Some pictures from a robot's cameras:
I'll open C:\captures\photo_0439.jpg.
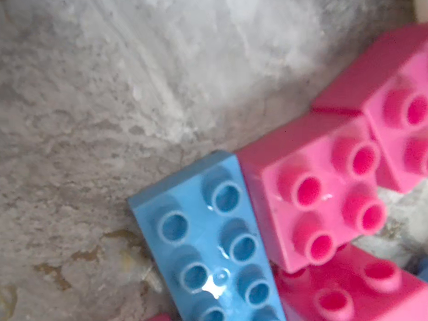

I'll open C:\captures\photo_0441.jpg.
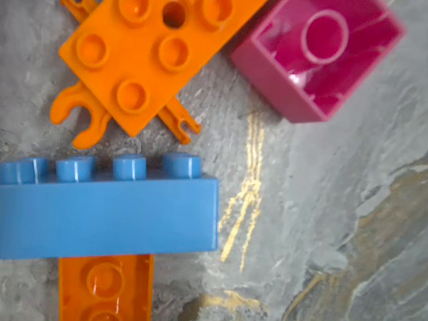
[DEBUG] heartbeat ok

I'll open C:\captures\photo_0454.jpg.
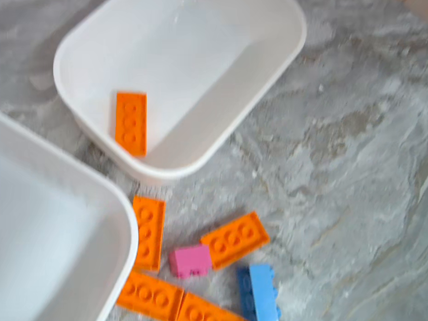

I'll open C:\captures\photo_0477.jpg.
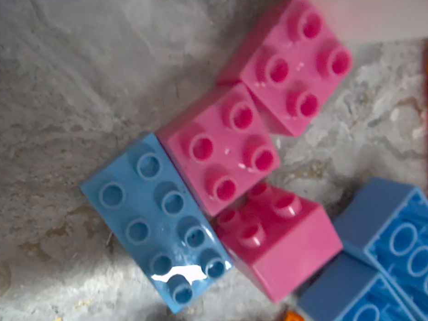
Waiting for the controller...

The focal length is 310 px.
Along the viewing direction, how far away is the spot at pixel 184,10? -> The estimated depth of the spot at pixel 184,10 from the camera is 11.5 centimetres.
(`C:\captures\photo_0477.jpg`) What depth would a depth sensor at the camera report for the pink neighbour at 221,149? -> The range from the camera to the pink neighbour at 221,149 is 10.9 centimetres.
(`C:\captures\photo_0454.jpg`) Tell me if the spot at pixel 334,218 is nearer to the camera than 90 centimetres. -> Yes.
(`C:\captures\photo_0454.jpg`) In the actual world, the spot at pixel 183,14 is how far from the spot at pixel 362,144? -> Going straight from the spot at pixel 183,14 to the spot at pixel 362,144 covers 25.5 centimetres.
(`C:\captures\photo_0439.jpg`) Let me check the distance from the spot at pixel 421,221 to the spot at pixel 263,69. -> As the crow flies, the spot at pixel 421,221 to the spot at pixel 263,69 is 9.1 centimetres.
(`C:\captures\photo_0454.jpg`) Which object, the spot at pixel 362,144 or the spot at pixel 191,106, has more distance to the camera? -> Of the spot at pixel 362,144 and the spot at pixel 191,106, the camera is farther from the spot at pixel 362,144.
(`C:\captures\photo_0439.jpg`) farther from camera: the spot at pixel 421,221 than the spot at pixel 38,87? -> Yes.
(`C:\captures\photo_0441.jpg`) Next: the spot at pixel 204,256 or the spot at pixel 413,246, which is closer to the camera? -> Between the spot at pixel 204,256 and the spot at pixel 413,246, the one more in the foreground is the spot at pixel 204,256.
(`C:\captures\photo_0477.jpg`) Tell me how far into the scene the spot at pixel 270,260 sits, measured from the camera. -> The spot at pixel 270,260 lies at roughly 11.0 centimetres from the camera.
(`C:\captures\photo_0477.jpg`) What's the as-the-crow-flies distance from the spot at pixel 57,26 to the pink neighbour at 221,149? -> The actual distance between the spot at pixel 57,26 and the pink neighbour at 221,149 is close to 6.7 centimetres.
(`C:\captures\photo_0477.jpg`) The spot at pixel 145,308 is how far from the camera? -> The spot at pixel 145,308 lies at roughly 12.6 centimetres from the camera.
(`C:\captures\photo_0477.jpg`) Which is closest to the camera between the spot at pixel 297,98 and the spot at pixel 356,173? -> Between the spot at pixel 297,98 and the spot at pixel 356,173, the one closer to the camera is the spot at pixel 297,98.
